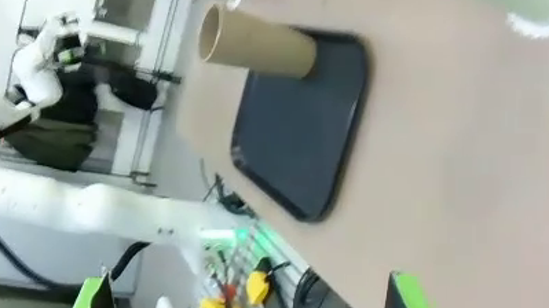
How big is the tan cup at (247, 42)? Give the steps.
Actual size ~ 17.3 cm
Endpoints: (199, 30), (314, 59)
Size in the image = sqrt((314 - 199)**2 + (59 - 30)**2) = 119 px
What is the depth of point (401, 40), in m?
0.552
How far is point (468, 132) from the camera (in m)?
0.444
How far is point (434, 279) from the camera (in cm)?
45.2
